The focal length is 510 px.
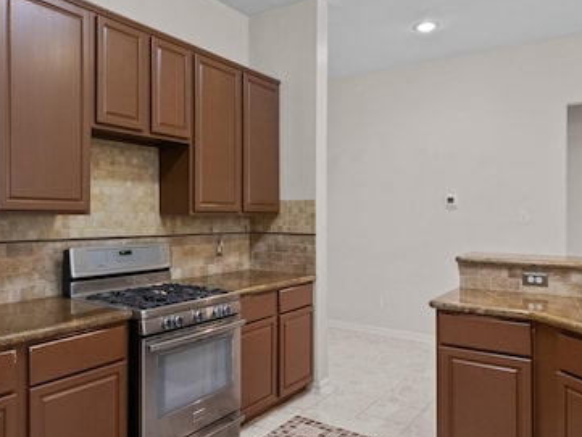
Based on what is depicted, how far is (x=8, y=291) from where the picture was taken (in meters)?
2.30

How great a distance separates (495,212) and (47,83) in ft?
14.0

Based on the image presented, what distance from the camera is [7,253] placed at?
2.30 meters

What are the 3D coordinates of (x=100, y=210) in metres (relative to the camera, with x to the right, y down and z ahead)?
(-1.12, -0.05, 2.85)

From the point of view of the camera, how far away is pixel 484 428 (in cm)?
262

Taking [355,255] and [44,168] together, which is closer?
[44,168]

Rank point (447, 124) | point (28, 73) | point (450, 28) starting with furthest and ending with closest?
point (447, 124) > point (450, 28) > point (28, 73)

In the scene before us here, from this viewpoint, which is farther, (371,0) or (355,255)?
(355,255)

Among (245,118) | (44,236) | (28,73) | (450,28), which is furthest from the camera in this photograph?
(450,28)

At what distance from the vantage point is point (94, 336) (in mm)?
2023

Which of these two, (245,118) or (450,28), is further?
(450,28)

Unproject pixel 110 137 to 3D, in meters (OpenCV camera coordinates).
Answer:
(-1.05, -0.47, 2.84)

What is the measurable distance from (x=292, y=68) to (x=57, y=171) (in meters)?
2.21

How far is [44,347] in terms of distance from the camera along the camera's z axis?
1.81 meters

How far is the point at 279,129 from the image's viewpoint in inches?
157

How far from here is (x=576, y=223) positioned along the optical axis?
5.37 m

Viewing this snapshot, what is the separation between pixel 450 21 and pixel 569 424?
326 centimetres

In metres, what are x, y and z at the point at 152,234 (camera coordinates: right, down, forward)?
(-0.91, 0.11, 3.21)

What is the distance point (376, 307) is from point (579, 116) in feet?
8.78

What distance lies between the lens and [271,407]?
337 centimetres

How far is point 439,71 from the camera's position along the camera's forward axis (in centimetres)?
547

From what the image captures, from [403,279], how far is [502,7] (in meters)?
2.68

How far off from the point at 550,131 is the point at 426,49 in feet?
4.34
